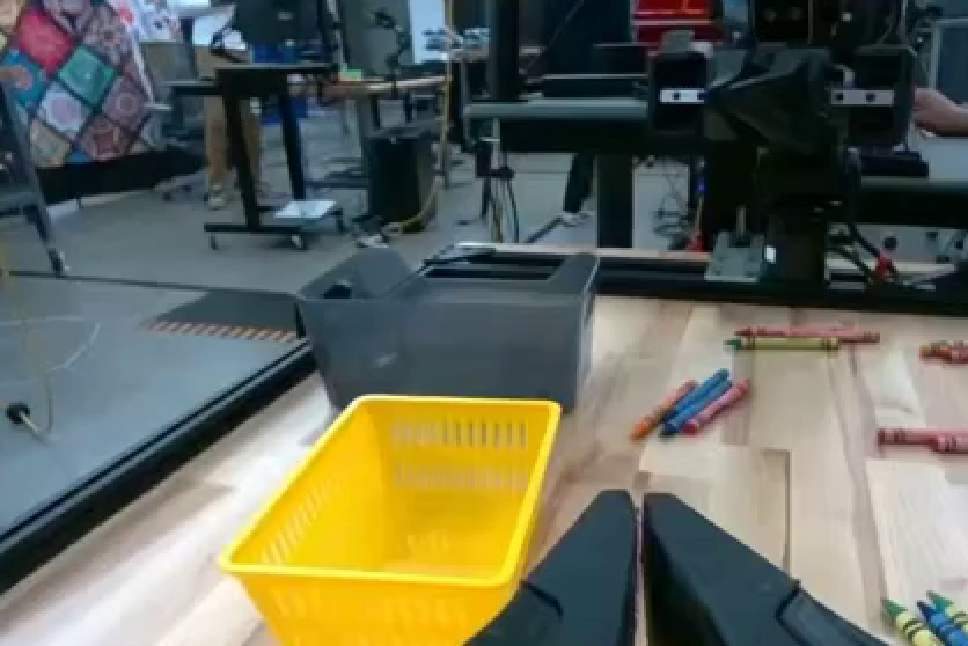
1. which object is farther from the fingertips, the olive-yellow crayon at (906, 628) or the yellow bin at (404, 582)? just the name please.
olive-yellow crayon
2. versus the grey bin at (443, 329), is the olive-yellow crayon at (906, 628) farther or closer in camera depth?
closer
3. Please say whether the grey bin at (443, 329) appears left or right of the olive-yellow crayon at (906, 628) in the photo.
left
